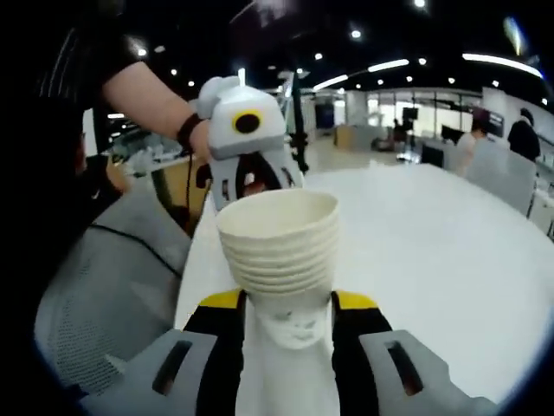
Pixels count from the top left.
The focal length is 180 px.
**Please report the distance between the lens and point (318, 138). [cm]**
554 centimetres

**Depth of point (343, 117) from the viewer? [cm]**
493 centimetres

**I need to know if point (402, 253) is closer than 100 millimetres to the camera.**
No

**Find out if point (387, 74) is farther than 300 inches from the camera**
No

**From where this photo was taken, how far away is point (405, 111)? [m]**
3.29 metres

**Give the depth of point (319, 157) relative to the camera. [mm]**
4473 millimetres

